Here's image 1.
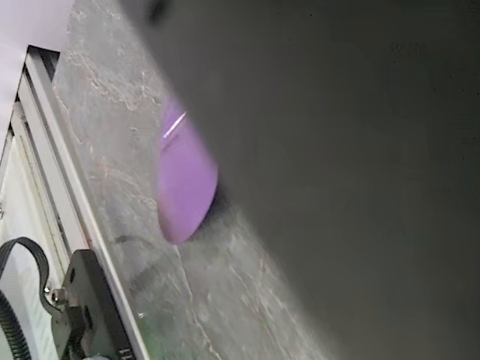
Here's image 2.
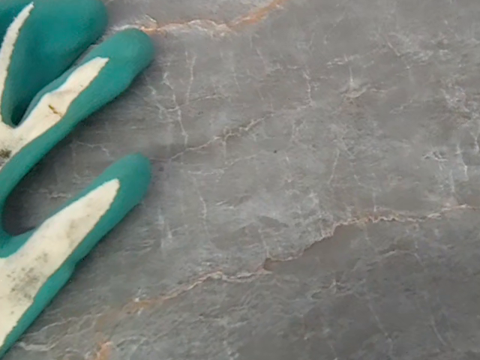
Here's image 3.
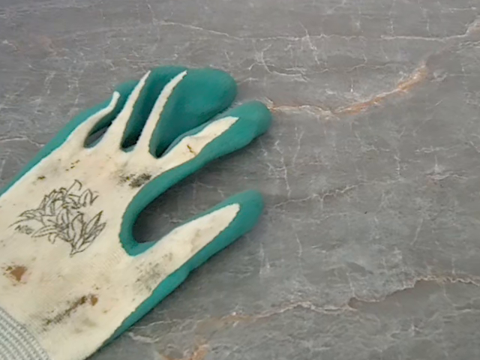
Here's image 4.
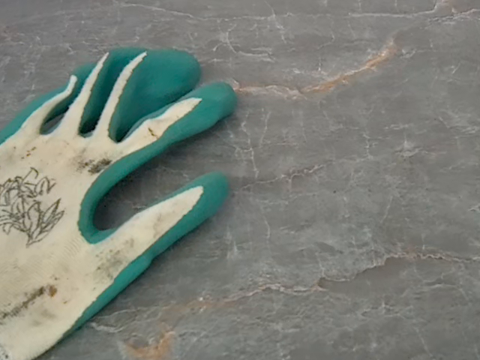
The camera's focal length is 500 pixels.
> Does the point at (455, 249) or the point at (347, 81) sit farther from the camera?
point at (347, 81)
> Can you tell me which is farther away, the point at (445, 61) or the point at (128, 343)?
point at (445, 61)
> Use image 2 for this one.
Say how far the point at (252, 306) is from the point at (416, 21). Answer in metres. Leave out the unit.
0.151
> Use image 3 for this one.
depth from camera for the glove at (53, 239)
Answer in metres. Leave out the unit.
0.223
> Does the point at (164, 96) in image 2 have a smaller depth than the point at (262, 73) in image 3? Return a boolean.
True
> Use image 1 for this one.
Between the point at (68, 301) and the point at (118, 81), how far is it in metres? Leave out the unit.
0.134
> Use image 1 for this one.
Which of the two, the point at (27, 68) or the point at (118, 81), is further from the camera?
point at (27, 68)
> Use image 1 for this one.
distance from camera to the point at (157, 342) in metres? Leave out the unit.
0.261
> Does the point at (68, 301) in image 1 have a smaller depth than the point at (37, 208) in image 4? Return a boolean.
False
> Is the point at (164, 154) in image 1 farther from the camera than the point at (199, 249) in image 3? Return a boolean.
True
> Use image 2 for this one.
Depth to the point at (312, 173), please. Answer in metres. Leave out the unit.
0.206
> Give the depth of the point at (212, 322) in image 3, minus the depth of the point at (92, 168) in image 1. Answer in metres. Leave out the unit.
-0.141
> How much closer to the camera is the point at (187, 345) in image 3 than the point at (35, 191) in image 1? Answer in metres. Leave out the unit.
0.235
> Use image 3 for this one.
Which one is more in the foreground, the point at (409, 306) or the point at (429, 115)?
point at (409, 306)
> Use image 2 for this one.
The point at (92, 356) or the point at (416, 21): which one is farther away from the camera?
point at (416, 21)
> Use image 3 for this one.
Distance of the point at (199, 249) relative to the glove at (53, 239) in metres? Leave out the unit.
0.064
